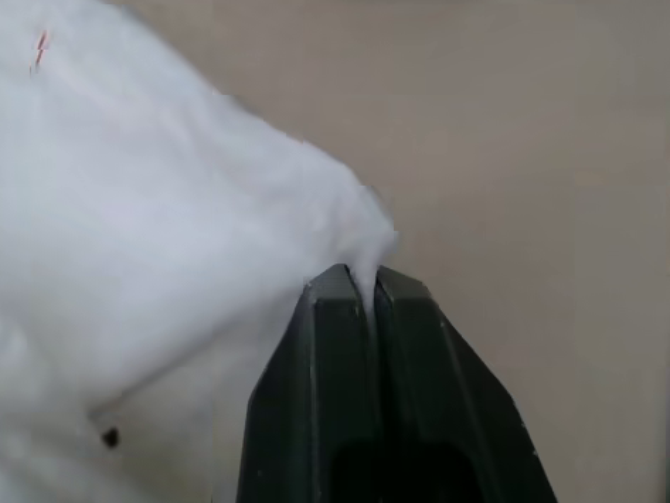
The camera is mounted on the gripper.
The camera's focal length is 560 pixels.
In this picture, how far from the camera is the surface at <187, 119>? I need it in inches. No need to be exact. 5 in
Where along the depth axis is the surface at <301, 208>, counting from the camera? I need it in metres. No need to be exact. 0.10 m
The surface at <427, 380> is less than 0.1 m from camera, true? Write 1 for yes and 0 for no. 1
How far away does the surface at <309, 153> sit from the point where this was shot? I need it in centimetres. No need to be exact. 10 cm
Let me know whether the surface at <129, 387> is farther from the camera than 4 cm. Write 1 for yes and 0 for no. 1
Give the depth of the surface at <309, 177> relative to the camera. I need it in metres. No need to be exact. 0.10 m
